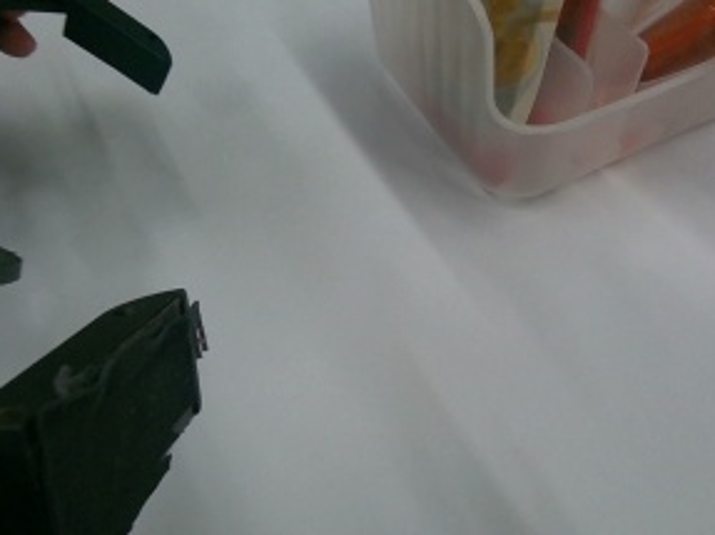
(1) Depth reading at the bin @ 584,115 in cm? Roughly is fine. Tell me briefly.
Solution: I'd say 19 centimetres.
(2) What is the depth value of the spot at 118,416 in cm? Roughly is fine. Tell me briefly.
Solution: The spot at 118,416 sits about 7 centimetres away.
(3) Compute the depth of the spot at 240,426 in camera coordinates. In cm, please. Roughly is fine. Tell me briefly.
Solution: The spot at 240,426 sits about 19 centimetres away.
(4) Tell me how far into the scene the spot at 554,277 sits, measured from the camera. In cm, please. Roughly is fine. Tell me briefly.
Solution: Maybe 21 centimetres.
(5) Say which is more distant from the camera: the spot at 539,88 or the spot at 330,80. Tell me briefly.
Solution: The spot at 330,80, I'd say.
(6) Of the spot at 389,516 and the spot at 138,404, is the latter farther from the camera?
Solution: no
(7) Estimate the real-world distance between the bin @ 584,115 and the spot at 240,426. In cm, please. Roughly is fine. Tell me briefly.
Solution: It comes to 17 centimetres.
